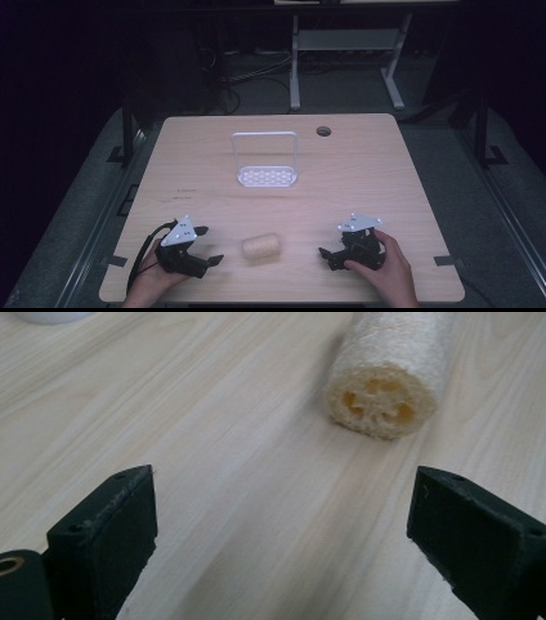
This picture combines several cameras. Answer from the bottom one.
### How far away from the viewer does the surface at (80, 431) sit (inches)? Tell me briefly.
The range from the camera to the surface at (80, 431) is 6.2 inches.

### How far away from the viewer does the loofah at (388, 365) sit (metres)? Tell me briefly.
Relative to the camera, the loofah at (388, 365) sits at a depth of 0.127 metres.

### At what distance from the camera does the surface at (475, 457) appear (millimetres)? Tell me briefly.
The z-distance from the camera to the surface at (475, 457) is 164 millimetres.

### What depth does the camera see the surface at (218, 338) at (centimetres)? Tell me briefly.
Looking through the camera, the surface at (218, 338) is about 20.0 centimetres away.

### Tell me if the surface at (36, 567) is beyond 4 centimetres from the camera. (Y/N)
Y

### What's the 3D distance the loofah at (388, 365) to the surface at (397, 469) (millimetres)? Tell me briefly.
As the crow flies, the loofah at (388, 365) to the surface at (397, 469) is 53 millimetres.

